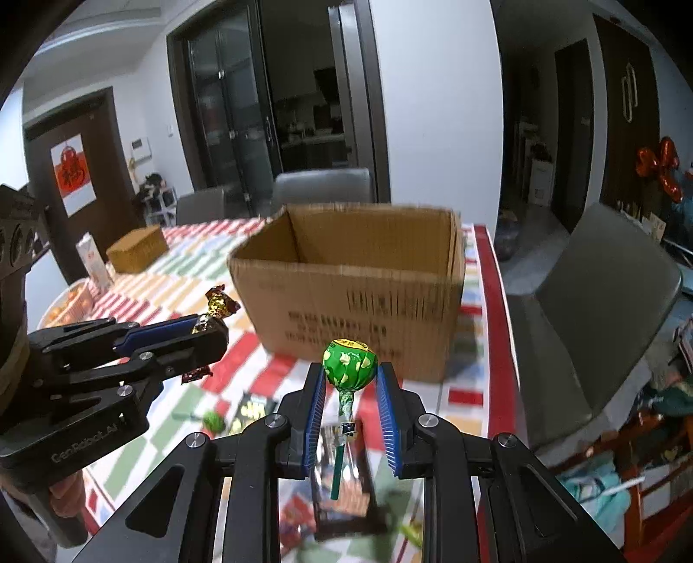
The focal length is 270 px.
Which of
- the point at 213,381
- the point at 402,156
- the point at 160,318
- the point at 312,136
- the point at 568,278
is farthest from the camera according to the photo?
the point at 312,136

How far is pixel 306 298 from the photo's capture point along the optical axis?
246 millimetres

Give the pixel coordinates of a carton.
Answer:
[93, 260]

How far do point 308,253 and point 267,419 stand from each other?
0.340 m

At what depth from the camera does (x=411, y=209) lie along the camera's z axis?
30.6cm

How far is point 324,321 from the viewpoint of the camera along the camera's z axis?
26.1 cm

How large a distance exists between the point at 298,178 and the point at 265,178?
1.058 metres

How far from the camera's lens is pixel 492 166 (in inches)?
42.36

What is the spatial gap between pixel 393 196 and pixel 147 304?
126.8 cm

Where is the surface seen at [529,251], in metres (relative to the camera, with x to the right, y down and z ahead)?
(1.467, -0.382, 1.816)

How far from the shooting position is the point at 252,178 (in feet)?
5.627

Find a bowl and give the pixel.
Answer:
[65, 303]

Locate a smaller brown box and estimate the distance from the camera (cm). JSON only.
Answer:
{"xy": [139, 247], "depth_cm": 62.6}

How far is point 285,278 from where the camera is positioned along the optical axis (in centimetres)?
23.7

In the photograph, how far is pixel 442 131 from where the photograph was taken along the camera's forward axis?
3.477 ft

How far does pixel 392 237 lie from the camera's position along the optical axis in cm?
33.7

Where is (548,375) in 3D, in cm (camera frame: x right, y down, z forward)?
(48.9, 18.9, 50.4)

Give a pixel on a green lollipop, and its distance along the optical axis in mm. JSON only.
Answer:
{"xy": [350, 363], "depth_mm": 112}

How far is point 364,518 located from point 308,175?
35.06 inches

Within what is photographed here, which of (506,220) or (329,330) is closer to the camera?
(329,330)

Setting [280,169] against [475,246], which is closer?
[475,246]
